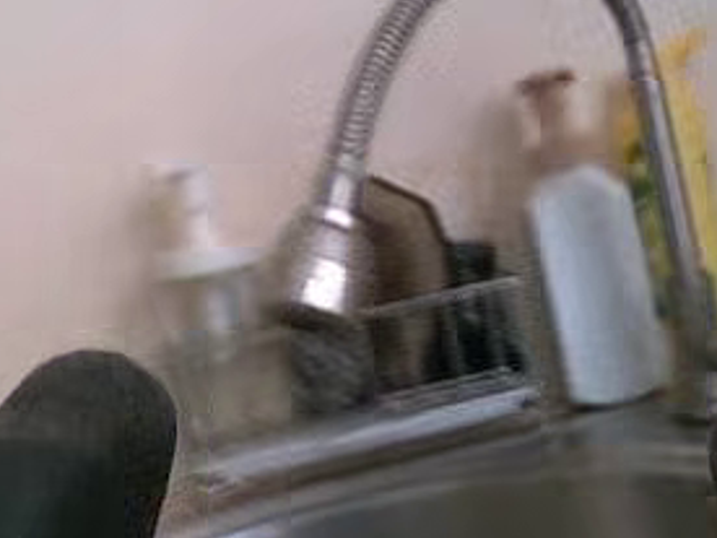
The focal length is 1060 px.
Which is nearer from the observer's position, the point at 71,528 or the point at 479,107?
the point at 71,528

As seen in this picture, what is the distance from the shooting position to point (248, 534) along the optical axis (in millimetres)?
517

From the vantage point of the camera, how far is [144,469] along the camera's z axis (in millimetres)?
96

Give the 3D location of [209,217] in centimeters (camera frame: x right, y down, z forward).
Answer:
(-8.2, -2.8, 58.3)

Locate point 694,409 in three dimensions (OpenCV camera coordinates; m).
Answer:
(0.172, 0.072, 0.536)

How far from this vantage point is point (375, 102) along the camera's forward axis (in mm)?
413

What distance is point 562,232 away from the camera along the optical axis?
22.74 inches

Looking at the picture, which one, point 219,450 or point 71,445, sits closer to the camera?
point 71,445

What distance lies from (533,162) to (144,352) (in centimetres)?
25.1

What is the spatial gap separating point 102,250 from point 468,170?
0.220 metres

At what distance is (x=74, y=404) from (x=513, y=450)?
483 millimetres

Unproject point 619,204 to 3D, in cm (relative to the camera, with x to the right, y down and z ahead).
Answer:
(14.1, -3.5, 57.2)

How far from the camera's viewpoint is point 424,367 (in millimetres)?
571

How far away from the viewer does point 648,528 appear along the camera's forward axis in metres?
0.488

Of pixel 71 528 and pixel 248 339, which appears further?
pixel 248 339

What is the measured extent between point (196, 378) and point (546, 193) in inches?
8.58

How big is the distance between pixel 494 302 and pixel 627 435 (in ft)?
0.332

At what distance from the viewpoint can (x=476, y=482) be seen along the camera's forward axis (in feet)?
1.723

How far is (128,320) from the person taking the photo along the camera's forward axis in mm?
615

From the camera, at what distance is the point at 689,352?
532mm

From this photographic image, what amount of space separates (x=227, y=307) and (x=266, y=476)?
0.093 metres
